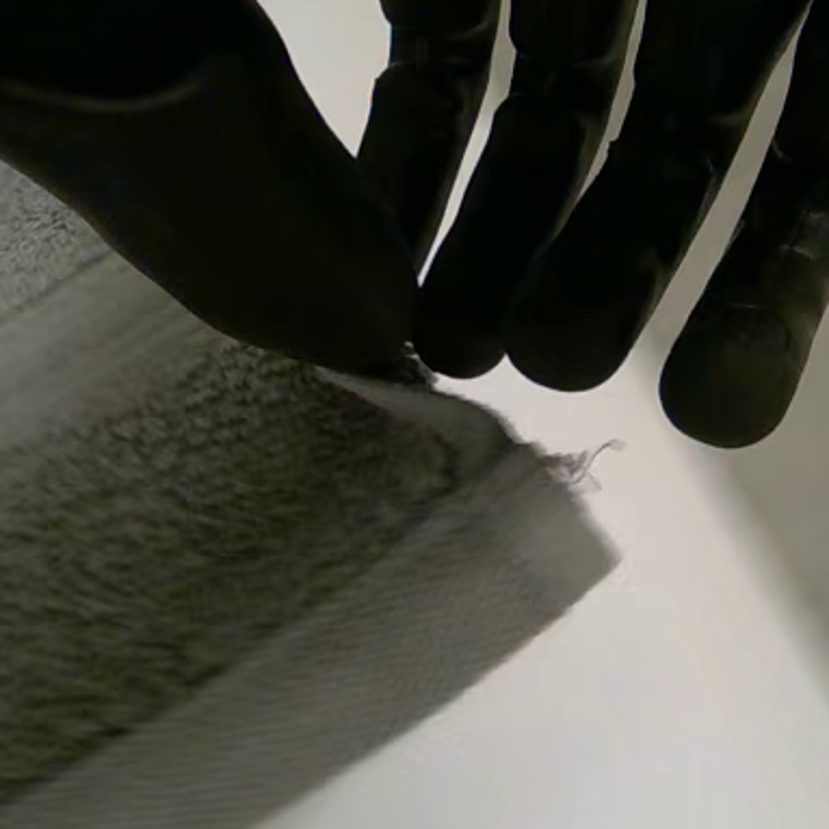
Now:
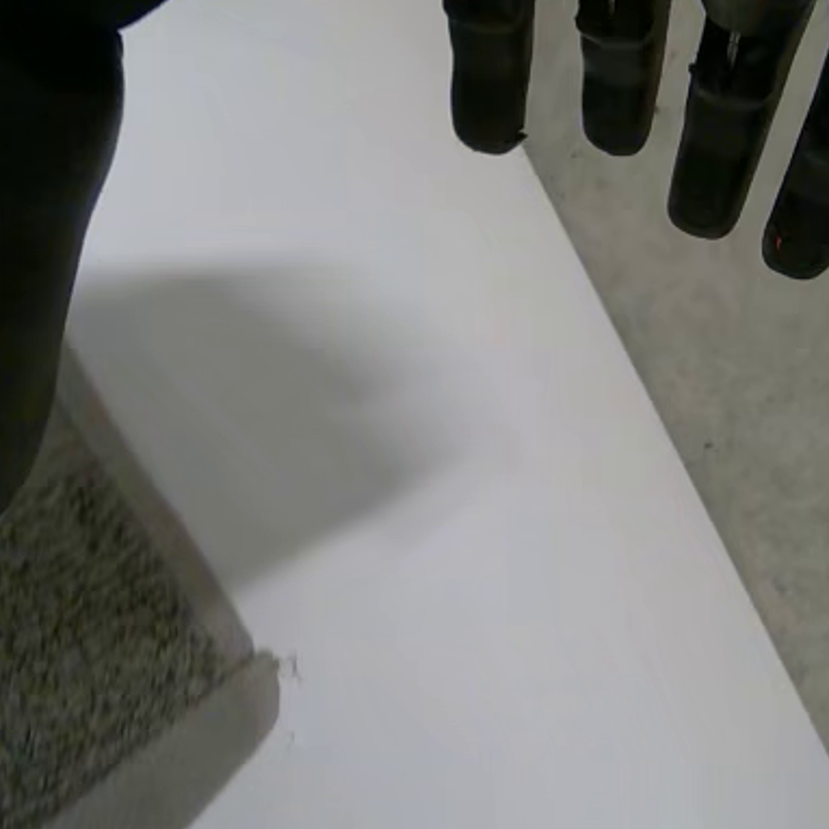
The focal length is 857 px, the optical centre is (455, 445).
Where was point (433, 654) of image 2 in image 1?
[551, 768]
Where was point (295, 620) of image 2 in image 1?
[452, 742]
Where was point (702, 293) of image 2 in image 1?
[804, 455]
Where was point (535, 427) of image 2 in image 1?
[646, 586]
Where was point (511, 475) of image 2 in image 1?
[622, 628]
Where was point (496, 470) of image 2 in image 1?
[608, 626]
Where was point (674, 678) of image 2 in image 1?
[773, 793]
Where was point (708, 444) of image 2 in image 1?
[821, 584]
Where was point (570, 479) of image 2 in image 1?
[677, 626]
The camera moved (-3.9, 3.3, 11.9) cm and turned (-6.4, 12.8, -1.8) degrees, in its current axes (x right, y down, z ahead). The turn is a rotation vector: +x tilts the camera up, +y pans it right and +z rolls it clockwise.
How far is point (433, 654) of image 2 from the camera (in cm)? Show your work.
In image 1: (551, 768)
Lens distortion: small
Corrected for the turn = (551, 768) rotated by (6.4, -12.8, 1.8) degrees = (350, 662)
Shift in x = 350 - 433 = -83 px
Pixels from centre = 350 - 455 = -105 px
Depth = (focal length * move right - pixels from centre * move ahead) / shift = (857 * (-3.9) - (-105) * 11.9) / (-83) = (-3342.3 - (-1249.5)) / (-83) = -2092.8 / (-83) = 25.2 cm
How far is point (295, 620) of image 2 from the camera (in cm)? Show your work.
In image 1: (452, 742)
Lens distortion: small
Corrected for the turn = (452, 742) rotated by (6.4, -12.8, 1.8) degrees = (252, 641)
Shift in x = 252 - 295 = -43 px
Pixels from centre = 252 - 455 = -203 px
Depth = (focal length * move right - pixels from centre * move ahead) / shift = (857 * (-3.9) - (-203) * 11.9) / (-43) = (-3342.3 - (-2415.7)) / (-43) = -926.6 / (-43) = 21.5 cm
